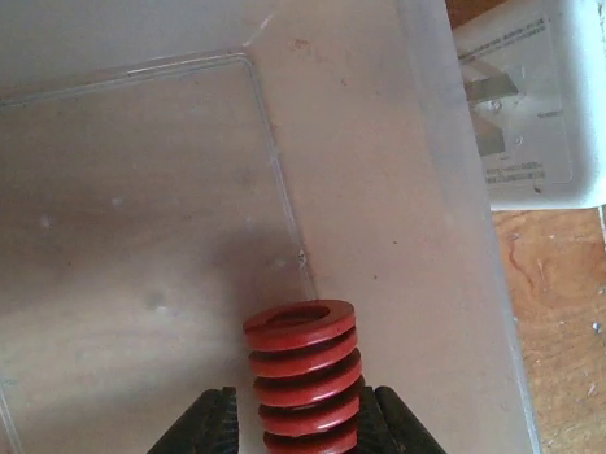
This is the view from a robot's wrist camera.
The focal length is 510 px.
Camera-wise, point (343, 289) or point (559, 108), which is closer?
point (559, 108)
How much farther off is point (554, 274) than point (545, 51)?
about 6.6 cm
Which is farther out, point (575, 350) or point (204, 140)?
point (575, 350)
